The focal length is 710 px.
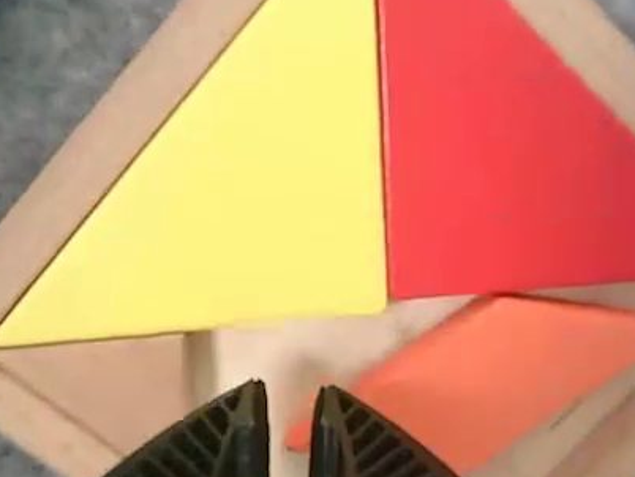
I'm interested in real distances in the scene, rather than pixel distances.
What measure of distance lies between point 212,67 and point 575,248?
2.76 inches

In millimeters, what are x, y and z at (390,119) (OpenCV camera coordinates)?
(12, -20, 120)

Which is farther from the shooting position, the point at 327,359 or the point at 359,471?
the point at 327,359

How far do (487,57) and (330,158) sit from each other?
0.031m

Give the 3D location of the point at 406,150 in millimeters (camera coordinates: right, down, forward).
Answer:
(15, -15, 121)

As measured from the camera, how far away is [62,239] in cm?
11.9

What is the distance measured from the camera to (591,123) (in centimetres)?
12.4

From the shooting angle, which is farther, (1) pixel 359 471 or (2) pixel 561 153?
(2) pixel 561 153

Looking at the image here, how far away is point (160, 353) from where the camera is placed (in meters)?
0.123

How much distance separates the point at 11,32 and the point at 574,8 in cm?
9.3

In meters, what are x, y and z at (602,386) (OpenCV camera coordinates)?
(0.056, 0.029, 0.138)

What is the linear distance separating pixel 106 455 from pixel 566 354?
86 millimetres

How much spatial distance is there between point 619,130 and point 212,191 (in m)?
0.071

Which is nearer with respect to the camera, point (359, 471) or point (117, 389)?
point (359, 471)

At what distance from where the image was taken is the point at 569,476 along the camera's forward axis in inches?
5.39

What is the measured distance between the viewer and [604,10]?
0.428 feet

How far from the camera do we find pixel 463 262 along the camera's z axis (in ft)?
0.411

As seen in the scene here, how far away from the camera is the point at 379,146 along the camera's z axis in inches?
4.76

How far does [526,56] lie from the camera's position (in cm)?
12.1

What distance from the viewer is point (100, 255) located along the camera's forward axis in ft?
0.391

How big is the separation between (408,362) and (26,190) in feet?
0.235
